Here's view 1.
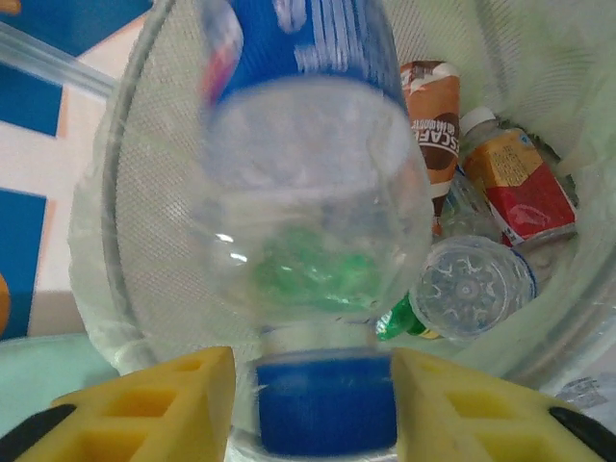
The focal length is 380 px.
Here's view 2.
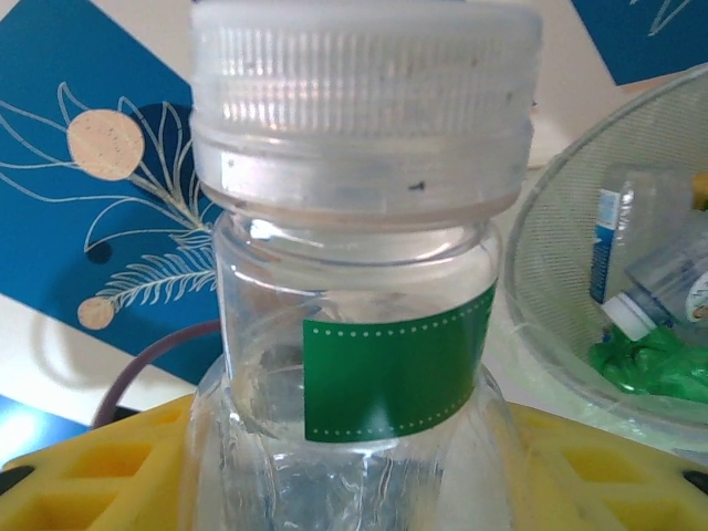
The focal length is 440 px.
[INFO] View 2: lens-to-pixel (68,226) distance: 24.8 inches
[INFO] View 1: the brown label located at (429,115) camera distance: 10.9 inches
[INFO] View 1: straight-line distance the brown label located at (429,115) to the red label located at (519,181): 3.6 inches
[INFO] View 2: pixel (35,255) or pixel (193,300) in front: pixel (35,255)
